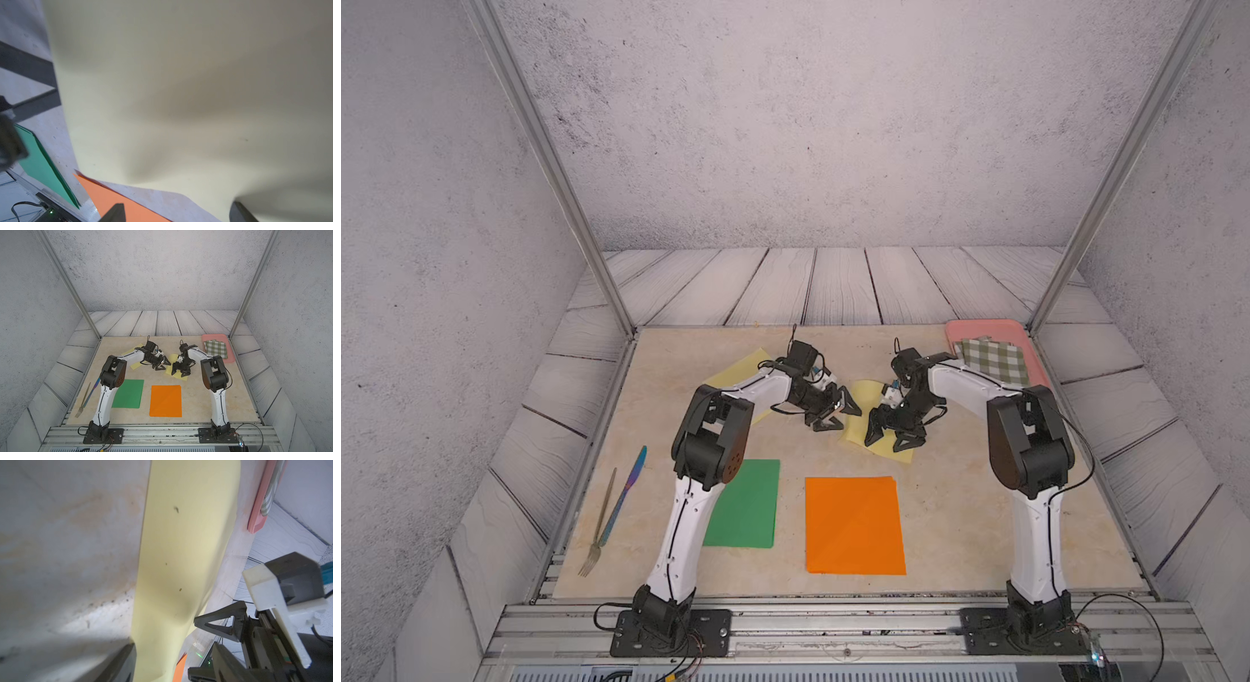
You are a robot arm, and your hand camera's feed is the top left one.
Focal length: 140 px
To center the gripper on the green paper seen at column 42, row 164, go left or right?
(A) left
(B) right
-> A
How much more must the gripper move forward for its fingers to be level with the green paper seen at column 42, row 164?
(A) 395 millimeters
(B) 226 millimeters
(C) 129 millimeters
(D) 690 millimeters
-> C
